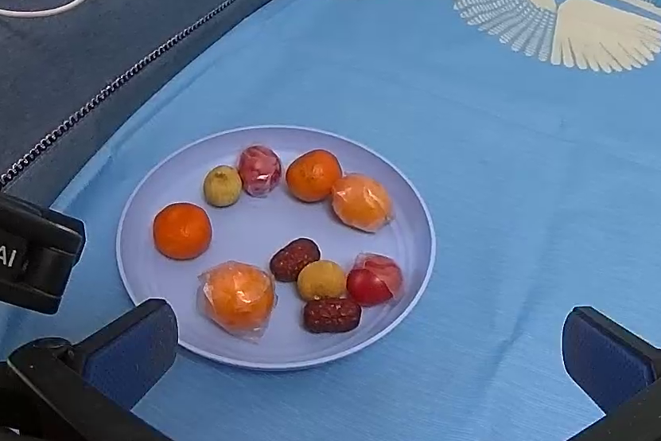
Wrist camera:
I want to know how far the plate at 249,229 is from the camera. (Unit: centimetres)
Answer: Around 38.7 cm
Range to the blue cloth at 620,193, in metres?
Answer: Around 0.447 m
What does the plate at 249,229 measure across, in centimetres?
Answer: Around 19.8 cm
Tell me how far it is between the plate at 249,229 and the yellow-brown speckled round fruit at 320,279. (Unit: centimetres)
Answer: Around 7.3 cm
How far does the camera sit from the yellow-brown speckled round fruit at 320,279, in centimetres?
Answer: Around 34.1 cm
